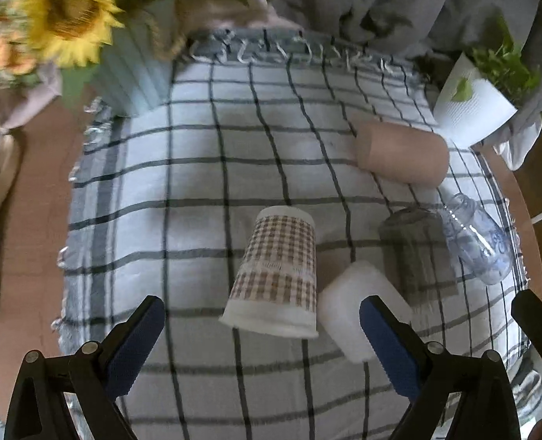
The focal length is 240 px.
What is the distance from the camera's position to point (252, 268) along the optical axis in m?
0.164

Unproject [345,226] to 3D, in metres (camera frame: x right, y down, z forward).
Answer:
(0.079, 0.006, 0.245)

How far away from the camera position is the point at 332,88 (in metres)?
0.337

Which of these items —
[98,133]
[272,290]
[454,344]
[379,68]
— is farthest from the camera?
[379,68]

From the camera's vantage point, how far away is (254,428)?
0.516 ft

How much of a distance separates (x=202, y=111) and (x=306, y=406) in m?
0.355

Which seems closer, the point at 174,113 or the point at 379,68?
the point at 174,113

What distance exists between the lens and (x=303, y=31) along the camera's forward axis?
32.9cm

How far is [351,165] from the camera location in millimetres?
279

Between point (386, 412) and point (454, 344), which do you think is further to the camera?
point (454, 344)

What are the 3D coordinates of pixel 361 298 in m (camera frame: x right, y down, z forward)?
(0.066, 0.056, 0.159)

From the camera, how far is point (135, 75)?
211 mm

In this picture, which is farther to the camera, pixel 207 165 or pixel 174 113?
pixel 174 113

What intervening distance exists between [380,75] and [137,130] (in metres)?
0.438

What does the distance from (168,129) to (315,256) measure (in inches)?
9.08

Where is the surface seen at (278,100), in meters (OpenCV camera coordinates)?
(0.012, -0.168, 0.307)

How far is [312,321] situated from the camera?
15.3 cm

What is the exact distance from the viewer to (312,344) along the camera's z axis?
0.643ft

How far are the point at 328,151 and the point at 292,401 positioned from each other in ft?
0.904

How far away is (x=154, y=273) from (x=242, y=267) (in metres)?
0.092

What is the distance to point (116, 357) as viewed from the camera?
6.0 cm

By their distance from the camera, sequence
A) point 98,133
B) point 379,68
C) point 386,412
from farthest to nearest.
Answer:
point 379,68 → point 98,133 → point 386,412

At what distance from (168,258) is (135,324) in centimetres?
13.7
